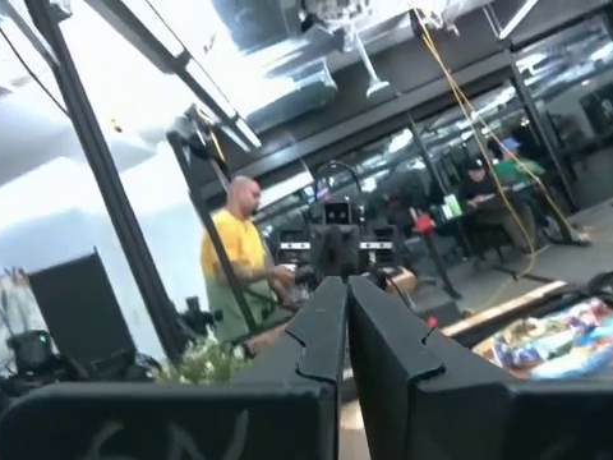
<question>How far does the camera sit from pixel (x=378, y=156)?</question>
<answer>Roughly 487.1cm.</answer>
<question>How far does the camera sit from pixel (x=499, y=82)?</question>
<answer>Roughly 472.8cm.</answer>
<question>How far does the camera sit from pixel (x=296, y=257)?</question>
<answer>Roughly 63.6cm.</answer>
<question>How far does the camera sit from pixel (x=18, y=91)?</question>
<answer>Roughly 306.6cm.</answer>
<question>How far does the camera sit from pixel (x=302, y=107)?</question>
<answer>Roughly 484.6cm.</answer>
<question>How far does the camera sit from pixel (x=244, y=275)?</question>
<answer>Roughly 209.4cm.</answer>
